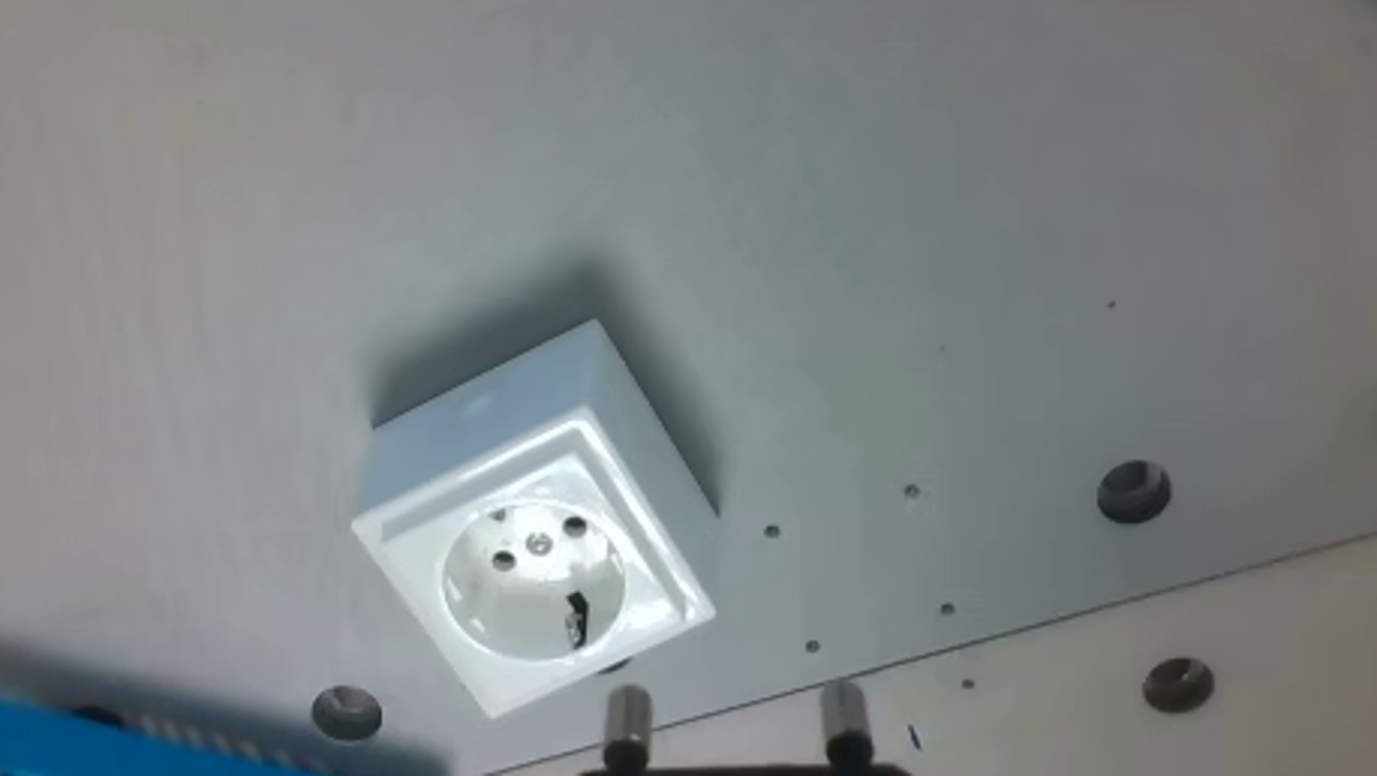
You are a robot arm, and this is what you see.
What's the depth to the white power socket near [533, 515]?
About 16.2 in
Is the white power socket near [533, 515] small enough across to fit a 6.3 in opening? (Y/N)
Y
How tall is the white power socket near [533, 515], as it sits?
About 2.0 in
